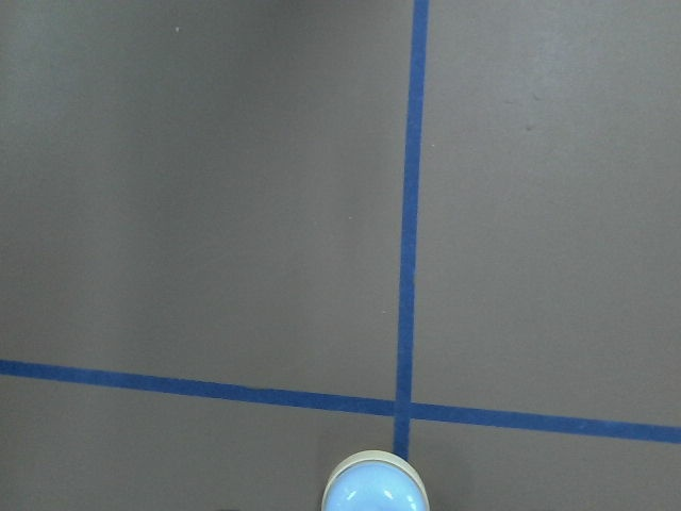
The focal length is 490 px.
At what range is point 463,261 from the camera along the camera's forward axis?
0.315m

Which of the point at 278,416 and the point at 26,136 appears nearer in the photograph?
the point at 278,416

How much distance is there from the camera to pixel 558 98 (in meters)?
0.320

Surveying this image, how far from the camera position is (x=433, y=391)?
1.018 feet

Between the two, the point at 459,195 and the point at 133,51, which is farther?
the point at 133,51

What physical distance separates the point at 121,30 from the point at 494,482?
1.288 ft

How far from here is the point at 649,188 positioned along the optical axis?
1.019 feet

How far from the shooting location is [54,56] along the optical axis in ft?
1.147

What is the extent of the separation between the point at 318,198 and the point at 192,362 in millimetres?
137

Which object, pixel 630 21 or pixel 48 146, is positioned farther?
pixel 48 146

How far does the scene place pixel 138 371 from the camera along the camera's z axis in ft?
1.070

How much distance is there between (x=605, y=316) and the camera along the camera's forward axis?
30.6 cm

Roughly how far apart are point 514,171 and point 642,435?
0.592 ft

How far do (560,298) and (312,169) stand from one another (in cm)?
18.0

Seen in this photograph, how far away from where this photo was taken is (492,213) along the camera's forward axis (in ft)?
1.038

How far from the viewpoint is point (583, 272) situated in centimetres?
30.9

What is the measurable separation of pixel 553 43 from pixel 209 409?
0.330 metres

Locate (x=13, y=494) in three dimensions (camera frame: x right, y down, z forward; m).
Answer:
(-0.219, 0.161, 0.326)

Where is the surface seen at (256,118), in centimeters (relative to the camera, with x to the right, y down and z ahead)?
(-5.7, -9.2, 33.5)

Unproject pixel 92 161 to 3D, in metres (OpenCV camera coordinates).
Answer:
(-0.173, -0.064, 0.341)

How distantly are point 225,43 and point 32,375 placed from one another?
26.3 cm
